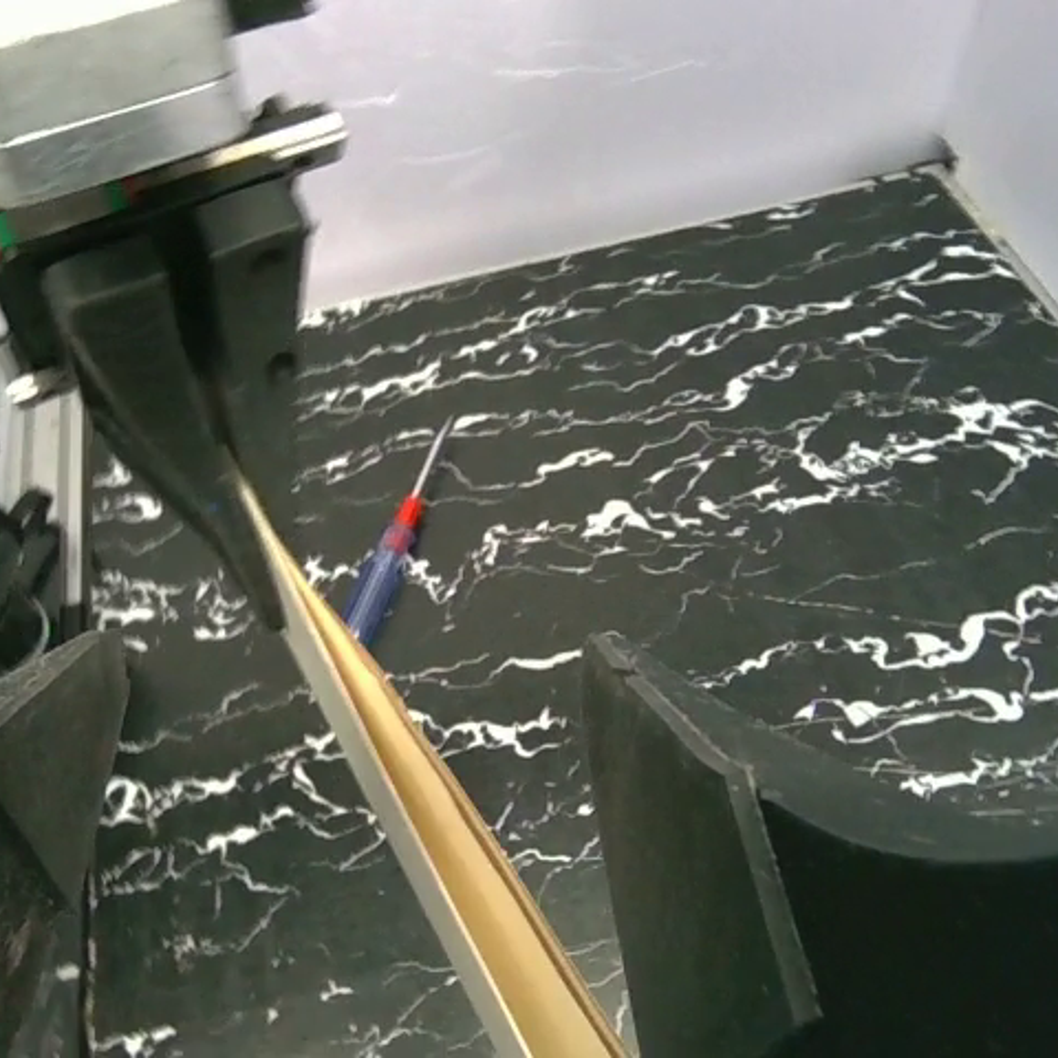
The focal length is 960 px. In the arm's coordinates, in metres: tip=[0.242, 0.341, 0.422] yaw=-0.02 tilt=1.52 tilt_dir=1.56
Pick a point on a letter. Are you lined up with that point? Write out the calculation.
Letter: pixel (408, 796)
Spot straight below the gripper: (401, 807)
Offset right in the picture: about 0.002 m
Offset up in the picture: about 0.002 m
Picture right, in the arm's axes = (cos(yaw), sin(yaw)) = (cos(-0.02), sin(-0.02)) = (1.000, -0.020)
Picture up, in the arm's axes = (-sin(yaw), cos(yaw)) = (0.020, 1.000)
Move = offset right * picture right + offset up * picture up = 0.002 * (1.000, -0.020) + 0.002 * (0.020, 1.000) = (0.002, 0.002) m
New position = tip + move = (0.242, 0.341) + (0.002, 0.002) = (0.244, 0.343) m
Length of the move = sqrt(0.002^2 + 0.002^2) = 0.003 m
Lined up (within 0.02 m)? 0.003 < 0.02, so yes
